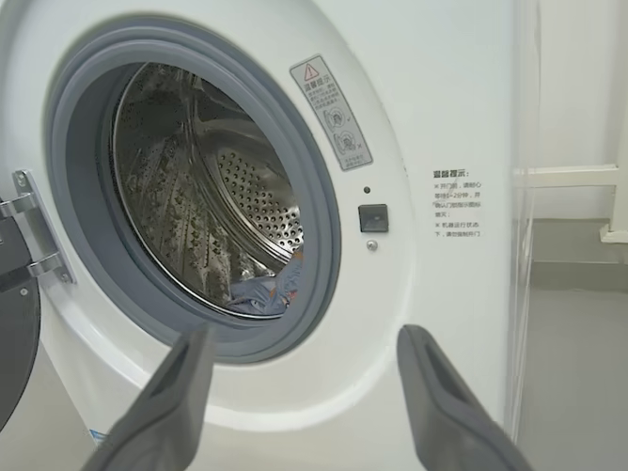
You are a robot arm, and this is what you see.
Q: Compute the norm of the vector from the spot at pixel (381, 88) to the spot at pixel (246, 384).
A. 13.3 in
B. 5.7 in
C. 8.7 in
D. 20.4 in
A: A. 13.3 in
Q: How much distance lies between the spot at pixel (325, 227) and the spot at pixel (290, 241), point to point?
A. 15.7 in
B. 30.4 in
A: A. 15.7 in
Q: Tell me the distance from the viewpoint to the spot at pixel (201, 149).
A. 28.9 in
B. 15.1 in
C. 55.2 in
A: A. 28.9 in
